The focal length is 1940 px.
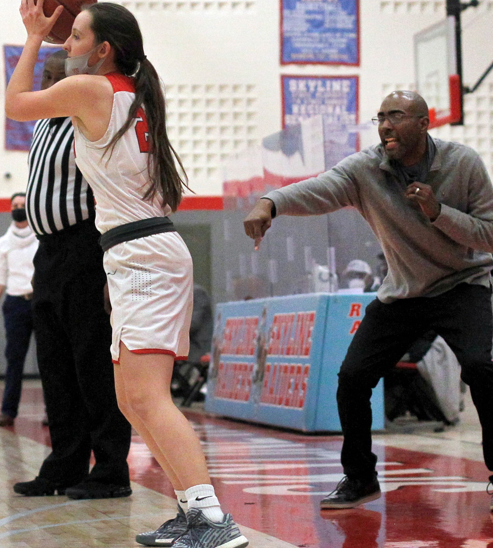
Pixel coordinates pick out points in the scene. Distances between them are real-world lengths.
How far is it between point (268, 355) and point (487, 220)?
8240 millimetres

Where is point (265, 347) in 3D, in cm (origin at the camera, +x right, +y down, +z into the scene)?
(16, 62, 1624)

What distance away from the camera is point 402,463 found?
36.6 feet

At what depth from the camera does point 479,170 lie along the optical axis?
8078 millimetres

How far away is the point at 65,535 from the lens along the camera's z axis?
7.02 m

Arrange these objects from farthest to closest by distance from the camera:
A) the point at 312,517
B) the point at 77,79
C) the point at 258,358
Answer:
the point at 258,358 > the point at 312,517 > the point at 77,79

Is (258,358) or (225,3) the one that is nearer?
(258,358)

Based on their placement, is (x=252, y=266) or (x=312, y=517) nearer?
(x=312, y=517)

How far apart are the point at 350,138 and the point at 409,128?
7.25 metres

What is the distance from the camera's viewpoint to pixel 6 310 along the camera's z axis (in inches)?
661

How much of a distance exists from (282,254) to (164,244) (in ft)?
33.5

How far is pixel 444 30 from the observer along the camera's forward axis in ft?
81.8

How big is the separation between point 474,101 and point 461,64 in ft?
24.5

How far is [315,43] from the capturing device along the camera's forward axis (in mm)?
30833

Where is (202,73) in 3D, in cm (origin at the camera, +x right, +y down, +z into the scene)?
(-70, -316, 3064)

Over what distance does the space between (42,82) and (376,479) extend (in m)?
2.38

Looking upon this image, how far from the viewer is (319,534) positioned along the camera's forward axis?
707cm

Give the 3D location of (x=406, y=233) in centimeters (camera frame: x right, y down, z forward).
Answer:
(67, -17, 816)

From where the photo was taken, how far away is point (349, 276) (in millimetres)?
14777

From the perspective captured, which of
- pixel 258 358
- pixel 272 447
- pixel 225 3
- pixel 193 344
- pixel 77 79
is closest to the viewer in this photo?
pixel 77 79

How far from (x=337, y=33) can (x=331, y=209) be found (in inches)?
910

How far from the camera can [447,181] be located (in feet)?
26.5

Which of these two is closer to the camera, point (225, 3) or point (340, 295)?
point (340, 295)
